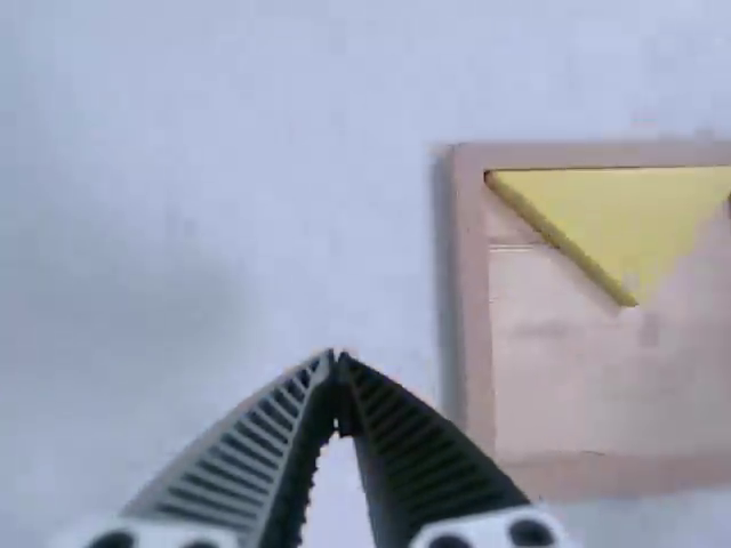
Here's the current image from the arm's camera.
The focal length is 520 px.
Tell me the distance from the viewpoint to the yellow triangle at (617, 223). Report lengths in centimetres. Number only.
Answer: 17.2
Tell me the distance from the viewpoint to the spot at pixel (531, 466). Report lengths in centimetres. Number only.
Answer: 17.2
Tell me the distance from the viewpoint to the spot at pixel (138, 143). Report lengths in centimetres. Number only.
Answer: 16.9
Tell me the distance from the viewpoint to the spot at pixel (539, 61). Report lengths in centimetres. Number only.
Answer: 17.8
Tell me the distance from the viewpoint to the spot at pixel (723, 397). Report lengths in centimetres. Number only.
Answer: 17.7
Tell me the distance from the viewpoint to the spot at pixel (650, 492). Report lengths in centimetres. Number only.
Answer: 17.3
